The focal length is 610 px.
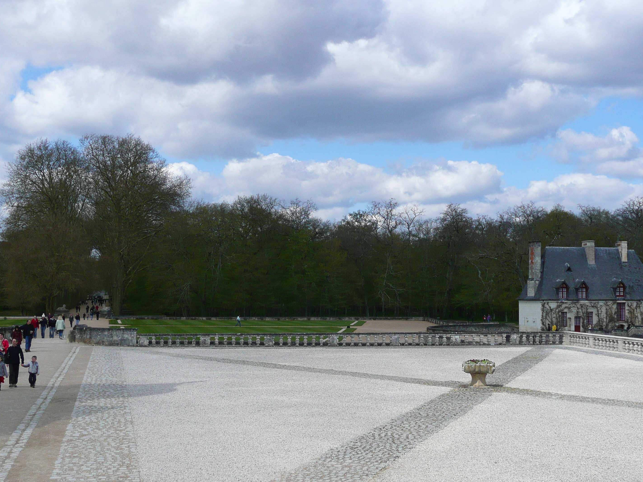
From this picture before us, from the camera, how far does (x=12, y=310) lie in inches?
3083

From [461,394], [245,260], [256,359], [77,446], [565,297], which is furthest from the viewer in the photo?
[245,260]

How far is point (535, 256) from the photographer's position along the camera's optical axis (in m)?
54.4

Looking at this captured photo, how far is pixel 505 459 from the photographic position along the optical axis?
33.4 feet

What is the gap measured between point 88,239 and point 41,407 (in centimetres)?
4847

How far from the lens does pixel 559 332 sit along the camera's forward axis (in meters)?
36.8

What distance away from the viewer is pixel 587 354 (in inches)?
1168

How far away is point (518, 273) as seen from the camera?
65766 millimetres

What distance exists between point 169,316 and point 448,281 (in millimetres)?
34979

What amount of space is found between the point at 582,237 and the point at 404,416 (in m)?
61.7

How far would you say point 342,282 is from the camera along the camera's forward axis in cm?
7622

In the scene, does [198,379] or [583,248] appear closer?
[198,379]

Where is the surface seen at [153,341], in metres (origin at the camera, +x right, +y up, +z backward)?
(-9.11, -5.43, -32.82)

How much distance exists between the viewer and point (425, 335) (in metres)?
36.0

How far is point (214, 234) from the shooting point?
69.0 meters

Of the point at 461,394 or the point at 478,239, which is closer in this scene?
the point at 461,394

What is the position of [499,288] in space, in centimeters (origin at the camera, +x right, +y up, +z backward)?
(1981, -528, -6788)

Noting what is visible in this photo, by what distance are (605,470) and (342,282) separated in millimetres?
66795

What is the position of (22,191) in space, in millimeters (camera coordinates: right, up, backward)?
(-27628, 4604, -55960)

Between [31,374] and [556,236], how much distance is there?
62485 mm

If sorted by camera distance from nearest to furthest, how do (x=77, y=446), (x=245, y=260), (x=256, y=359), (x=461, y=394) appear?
(x=77, y=446)
(x=461, y=394)
(x=256, y=359)
(x=245, y=260)

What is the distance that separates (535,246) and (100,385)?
44.8 m
